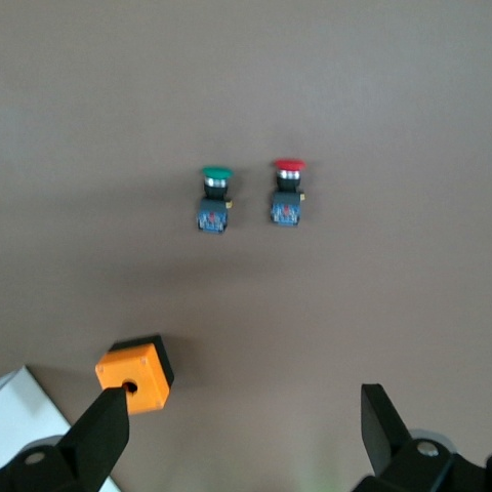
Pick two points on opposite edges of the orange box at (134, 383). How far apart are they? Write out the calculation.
True size ≈ 8.8 cm
Edge pixels: (121, 350), (145, 411)
Size in the image = √((145 − 121)² + (411 − 350)²) = 66 px
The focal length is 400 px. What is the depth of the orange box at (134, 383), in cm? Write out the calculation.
Depth = focal length × true size / size in the image = 400 × 8.8 / 66 = 53.3 cm
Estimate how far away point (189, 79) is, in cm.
47.2
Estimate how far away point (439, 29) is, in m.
0.452
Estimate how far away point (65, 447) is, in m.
0.112
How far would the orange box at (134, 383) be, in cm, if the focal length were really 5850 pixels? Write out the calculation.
Depth = focal length × true size / size in the image = 5850 × 8.8 / 66 = 780.0 cm
